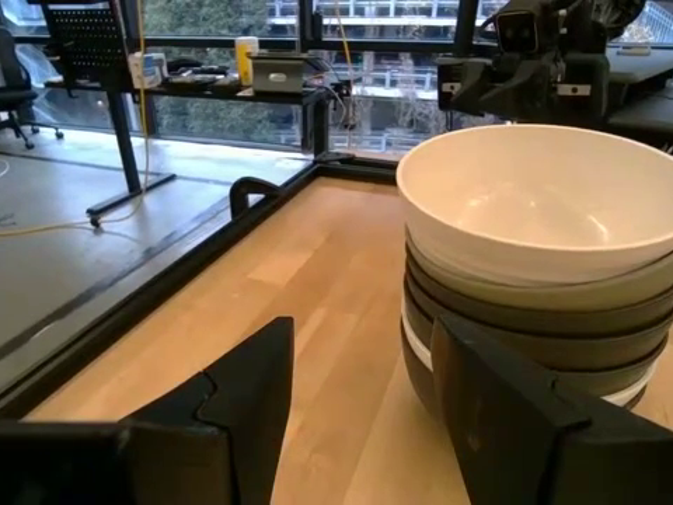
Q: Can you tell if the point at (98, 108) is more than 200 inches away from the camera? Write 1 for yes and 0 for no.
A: 0
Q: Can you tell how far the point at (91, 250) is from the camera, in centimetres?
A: Approximately 229.4 centimetres.
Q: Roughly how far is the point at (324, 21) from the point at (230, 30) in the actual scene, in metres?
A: About 0.719 metres apart.
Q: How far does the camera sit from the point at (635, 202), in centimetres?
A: Estimated at 26.5 centimetres.
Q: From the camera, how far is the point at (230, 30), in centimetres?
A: Its depth is about 338.0 centimetres.
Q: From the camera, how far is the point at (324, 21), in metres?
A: 3.255 metres.
